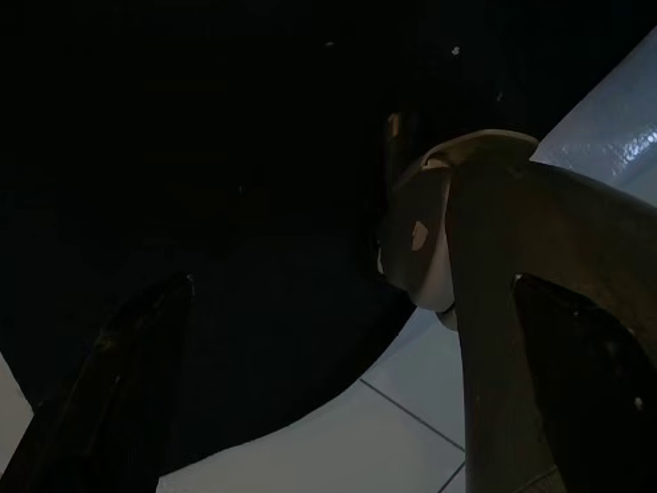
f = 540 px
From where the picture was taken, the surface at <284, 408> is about 0.63 m away.
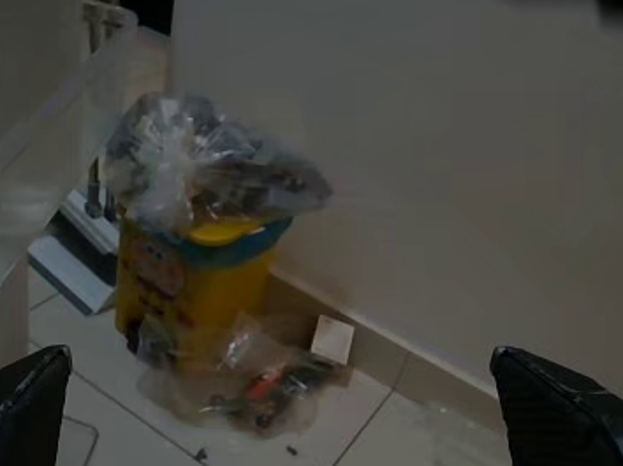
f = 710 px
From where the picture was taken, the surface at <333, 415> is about 1.17 m away.
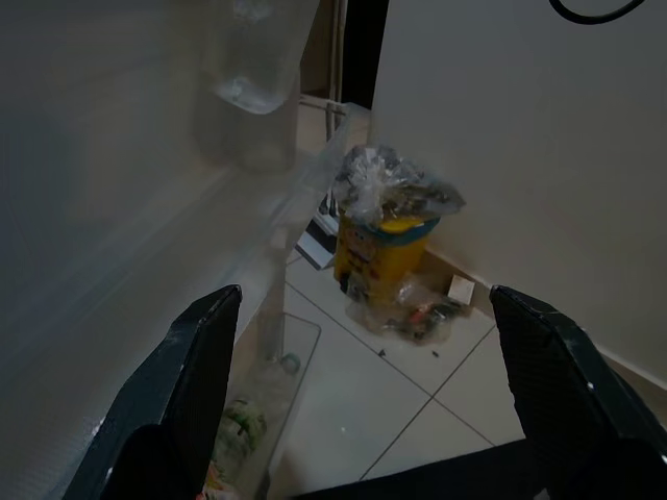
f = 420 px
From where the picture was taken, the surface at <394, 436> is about 0.93 m away.
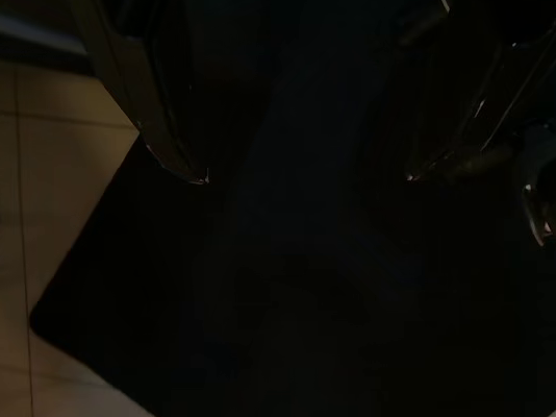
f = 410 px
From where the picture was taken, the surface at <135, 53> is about 0.07 m away.
